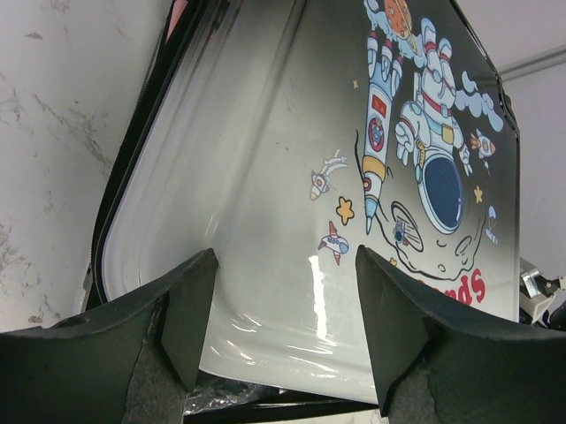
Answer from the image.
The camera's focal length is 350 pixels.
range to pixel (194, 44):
0.194 m
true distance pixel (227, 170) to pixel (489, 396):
0.138 m
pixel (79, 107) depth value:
0.324 m
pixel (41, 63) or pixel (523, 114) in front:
pixel (41, 63)
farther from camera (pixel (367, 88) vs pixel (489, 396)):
pixel (367, 88)
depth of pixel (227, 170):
0.168 m
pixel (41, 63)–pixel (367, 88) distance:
0.289 m
